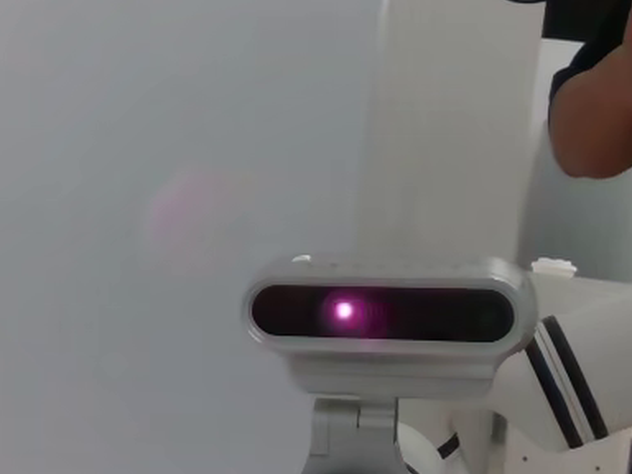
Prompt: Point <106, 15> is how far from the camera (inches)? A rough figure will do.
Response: Maybe 30 in.

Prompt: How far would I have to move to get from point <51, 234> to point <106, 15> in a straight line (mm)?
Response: It comes to 172 mm.

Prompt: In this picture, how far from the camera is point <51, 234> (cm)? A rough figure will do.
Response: Maybe 75 cm.

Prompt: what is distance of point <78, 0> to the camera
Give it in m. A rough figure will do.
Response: Approximately 0.76 m.

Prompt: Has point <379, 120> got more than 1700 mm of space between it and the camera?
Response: no

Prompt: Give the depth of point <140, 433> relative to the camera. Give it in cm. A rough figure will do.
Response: The camera is 75 cm from point <140, 433>.

